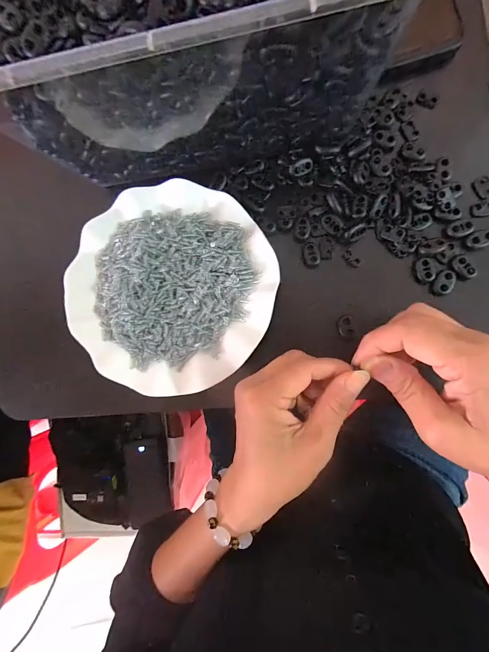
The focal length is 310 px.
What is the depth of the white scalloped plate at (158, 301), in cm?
26.7
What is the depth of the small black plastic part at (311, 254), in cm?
26.9
